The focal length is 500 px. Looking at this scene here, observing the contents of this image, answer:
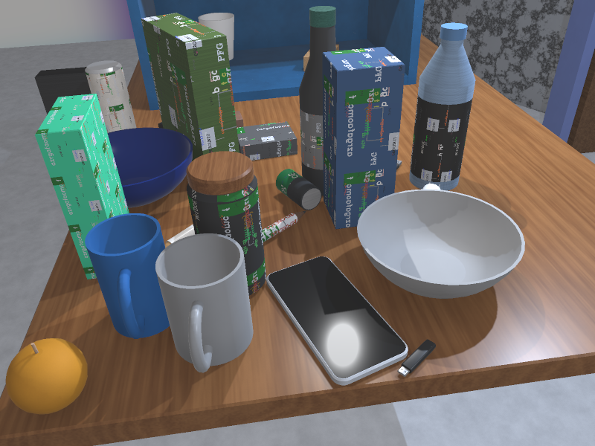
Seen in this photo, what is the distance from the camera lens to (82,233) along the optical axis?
518 mm

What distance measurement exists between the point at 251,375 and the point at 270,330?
0.054 m

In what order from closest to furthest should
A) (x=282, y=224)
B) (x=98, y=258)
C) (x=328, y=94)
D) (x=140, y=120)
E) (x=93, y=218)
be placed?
(x=98, y=258), (x=93, y=218), (x=328, y=94), (x=282, y=224), (x=140, y=120)

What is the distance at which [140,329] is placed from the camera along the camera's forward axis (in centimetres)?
43.8

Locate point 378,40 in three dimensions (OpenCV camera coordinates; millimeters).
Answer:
(187, -418, 1152)

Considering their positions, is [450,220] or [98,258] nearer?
[98,258]

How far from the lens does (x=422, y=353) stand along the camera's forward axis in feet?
1.452

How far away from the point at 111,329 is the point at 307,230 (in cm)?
24.9

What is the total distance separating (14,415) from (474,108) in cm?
82.1

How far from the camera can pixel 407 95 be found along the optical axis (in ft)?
3.173

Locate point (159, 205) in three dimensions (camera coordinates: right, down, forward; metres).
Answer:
(-0.185, -0.023, 0.673)

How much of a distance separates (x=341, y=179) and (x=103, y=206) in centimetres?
25.6

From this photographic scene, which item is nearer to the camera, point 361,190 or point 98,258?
point 98,258

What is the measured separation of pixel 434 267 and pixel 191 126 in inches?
14.49

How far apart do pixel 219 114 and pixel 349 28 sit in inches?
26.94

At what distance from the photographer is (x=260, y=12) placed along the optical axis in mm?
1160

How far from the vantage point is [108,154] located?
556mm

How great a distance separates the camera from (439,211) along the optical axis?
0.579m

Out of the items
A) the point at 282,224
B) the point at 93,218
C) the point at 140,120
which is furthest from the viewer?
the point at 140,120

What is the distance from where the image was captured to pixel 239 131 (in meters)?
0.794

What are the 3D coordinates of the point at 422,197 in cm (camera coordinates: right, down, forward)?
(14.4, -3.0, 57.9)

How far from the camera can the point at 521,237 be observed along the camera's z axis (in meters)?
0.498

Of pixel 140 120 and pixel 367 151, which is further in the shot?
pixel 140 120
